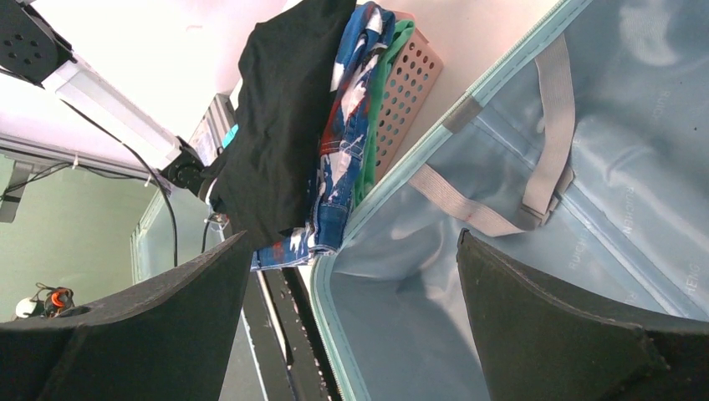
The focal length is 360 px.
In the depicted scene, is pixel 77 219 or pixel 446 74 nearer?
pixel 446 74

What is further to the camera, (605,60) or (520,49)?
(605,60)

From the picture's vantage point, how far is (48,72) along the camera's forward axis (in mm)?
455

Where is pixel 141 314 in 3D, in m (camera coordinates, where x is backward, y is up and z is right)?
(-0.072, -0.023, -0.044)

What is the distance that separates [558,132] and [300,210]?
9.08 inches

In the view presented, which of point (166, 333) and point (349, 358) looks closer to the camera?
point (166, 333)

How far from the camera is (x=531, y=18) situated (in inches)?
15.07

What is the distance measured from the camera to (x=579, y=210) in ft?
1.002

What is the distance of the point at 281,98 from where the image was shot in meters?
0.367

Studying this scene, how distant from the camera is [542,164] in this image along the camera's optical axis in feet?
1.057

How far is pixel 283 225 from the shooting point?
0.313 meters

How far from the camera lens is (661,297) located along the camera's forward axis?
0.848 feet

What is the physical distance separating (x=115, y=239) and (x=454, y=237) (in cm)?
238.3

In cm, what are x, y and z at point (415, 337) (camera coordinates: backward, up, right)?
(-35.8, -13.7, 5.8)

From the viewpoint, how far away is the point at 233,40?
2.737ft

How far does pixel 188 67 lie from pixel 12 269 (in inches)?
75.25

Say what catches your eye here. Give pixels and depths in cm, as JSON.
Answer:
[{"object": "pink basket", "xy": [410, 79], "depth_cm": 41.7}]

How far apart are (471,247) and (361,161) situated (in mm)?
212
